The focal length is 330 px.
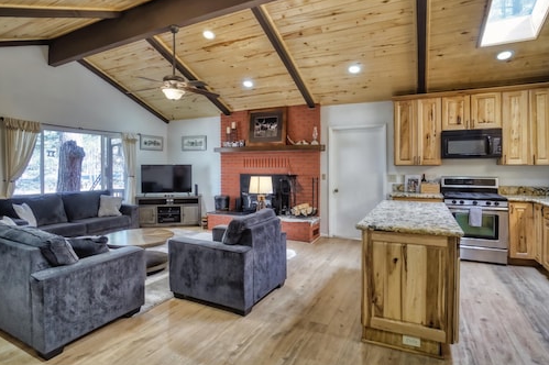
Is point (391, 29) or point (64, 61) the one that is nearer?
point (391, 29)

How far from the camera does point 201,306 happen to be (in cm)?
328

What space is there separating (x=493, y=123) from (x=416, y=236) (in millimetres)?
3468

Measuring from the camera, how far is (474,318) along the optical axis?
3178 mm

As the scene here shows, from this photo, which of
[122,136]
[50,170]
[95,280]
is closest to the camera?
[95,280]

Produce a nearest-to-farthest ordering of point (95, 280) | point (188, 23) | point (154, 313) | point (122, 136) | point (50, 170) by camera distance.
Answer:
point (95, 280) → point (154, 313) → point (188, 23) → point (50, 170) → point (122, 136)

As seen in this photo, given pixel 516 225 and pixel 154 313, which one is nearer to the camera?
pixel 154 313

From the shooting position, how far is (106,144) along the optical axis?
6.72 m

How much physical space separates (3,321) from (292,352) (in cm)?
235

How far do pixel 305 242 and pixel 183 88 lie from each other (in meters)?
3.46

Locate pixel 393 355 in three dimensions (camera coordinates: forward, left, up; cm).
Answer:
(255, -87, -128)

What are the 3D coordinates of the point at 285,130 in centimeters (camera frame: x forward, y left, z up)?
(670, -21, 108)

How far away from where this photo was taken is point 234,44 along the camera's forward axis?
4.97 metres

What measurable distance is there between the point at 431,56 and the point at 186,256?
4196mm

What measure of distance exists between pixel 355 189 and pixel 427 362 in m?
4.03

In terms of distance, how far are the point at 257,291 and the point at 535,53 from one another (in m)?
4.61

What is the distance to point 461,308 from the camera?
11.1ft

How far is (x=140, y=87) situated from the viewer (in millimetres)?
6676

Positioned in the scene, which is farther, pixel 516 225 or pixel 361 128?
pixel 361 128

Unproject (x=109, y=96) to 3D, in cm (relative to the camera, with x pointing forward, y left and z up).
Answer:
(660, 351, 183)

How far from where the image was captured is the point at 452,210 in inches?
190

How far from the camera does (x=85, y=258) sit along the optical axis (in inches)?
104

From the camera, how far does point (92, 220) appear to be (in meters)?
5.38
